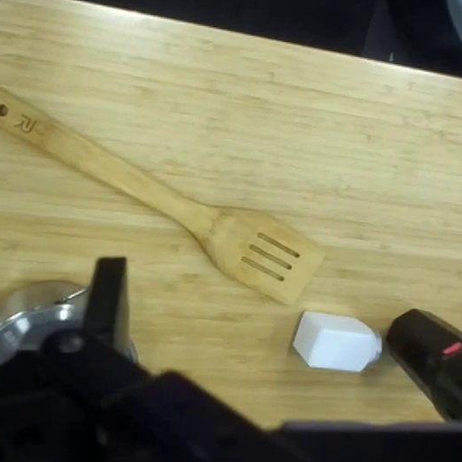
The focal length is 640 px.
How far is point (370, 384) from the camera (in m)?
0.604
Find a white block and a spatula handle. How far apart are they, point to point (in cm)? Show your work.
White block: at (336, 342), depth ≈ 53.3 cm
Spatula handle: at (1, 110), depth ≈ 43.3 cm
Offset in the image plane ≈ 30.6 cm
Depth offset = 53.3 − 43.3 = 10.0 cm
Total distance = √(offset in the image plane² + depth offset²) = √(30.6² + 10.0²) = 32.2 cm
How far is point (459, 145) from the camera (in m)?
0.542
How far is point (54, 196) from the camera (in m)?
0.463
